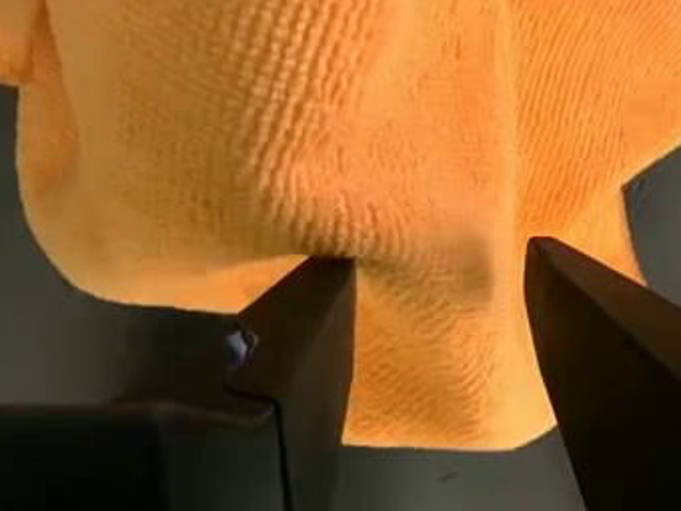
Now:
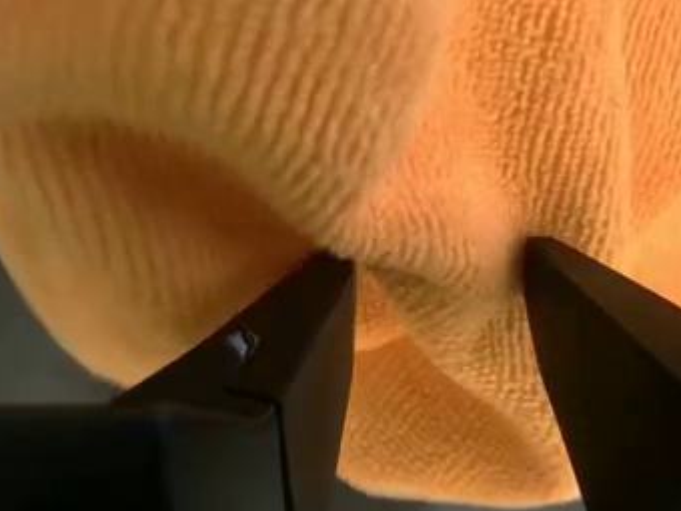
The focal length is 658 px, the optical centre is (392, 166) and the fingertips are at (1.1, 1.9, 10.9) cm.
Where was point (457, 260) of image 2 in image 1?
[416, 252]
